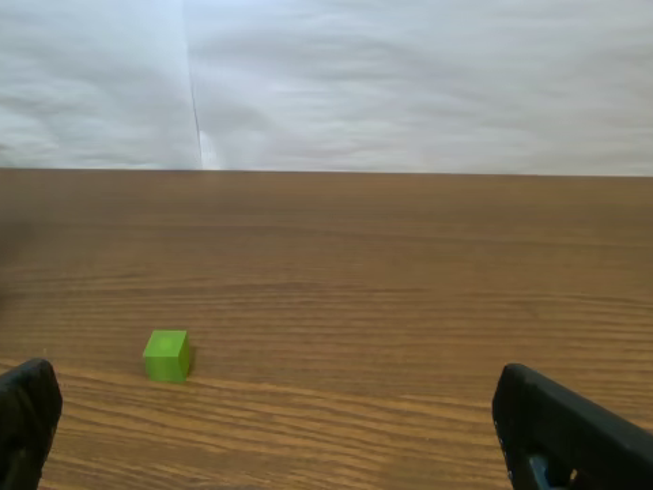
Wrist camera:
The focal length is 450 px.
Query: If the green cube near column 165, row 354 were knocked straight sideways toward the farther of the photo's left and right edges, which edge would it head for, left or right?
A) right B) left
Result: A) right
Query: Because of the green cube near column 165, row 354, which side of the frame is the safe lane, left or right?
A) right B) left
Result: A) right
